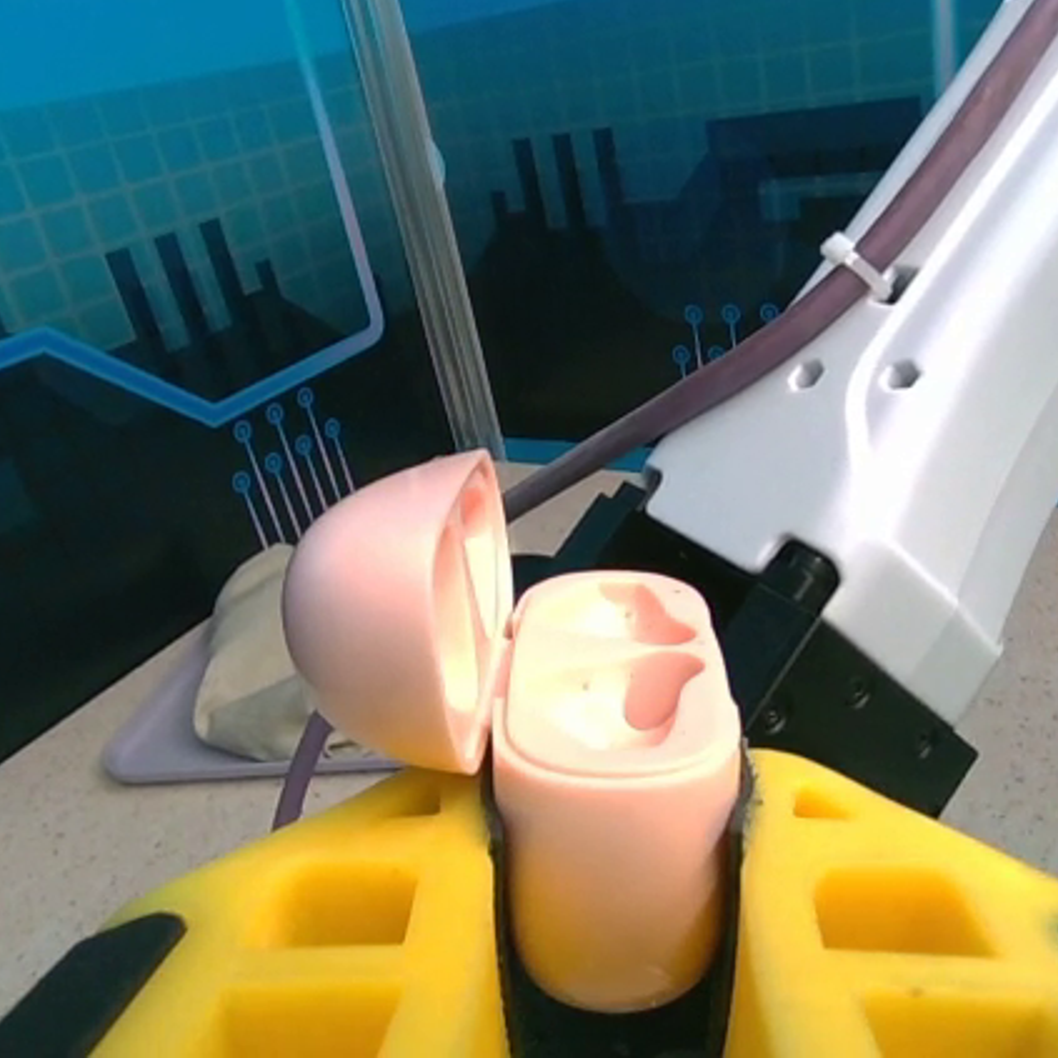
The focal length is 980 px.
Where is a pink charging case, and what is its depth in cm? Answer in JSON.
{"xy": [591, 684], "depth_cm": 8.5}
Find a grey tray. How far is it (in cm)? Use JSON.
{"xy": [158, 746], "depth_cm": 63.4}
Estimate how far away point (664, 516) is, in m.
0.181
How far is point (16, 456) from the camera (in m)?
0.663
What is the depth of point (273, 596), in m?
0.715
